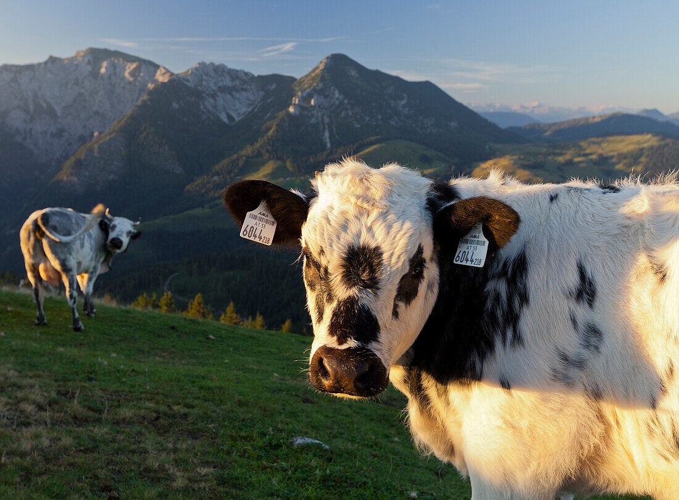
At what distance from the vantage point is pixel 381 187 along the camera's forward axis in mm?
3535

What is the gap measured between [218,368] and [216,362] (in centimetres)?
134

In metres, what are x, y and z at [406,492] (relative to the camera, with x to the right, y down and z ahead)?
(1.00, 3.64, 6.42)

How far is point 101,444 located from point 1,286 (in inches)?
763

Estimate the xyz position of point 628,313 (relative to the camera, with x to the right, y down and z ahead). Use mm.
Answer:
(2021, 448, 2998)

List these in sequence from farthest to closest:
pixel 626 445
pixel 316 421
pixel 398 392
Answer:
pixel 398 392
pixel 316 421
pixel 626 445

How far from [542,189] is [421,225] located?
133 cm

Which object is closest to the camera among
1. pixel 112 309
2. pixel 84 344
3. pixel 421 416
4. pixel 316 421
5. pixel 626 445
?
pixel 626 445

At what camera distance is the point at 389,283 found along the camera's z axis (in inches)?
127

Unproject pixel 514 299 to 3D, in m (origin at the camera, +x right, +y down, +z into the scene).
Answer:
(1.39, 0.39, 3.39)

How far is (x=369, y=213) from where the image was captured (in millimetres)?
3363

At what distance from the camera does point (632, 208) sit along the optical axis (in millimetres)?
3326

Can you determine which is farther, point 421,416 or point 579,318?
point 421,416

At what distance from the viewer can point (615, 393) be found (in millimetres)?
2984

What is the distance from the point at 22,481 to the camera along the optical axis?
4613 mm

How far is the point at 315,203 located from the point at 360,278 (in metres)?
0.93

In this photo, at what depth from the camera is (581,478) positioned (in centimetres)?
328

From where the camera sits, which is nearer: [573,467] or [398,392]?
[573,467]

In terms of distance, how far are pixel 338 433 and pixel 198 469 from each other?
376cm

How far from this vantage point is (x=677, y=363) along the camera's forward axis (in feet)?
9.34

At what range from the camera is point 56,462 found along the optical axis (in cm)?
514

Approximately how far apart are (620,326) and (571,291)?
38cm

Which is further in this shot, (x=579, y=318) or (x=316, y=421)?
(x=316, y=421)
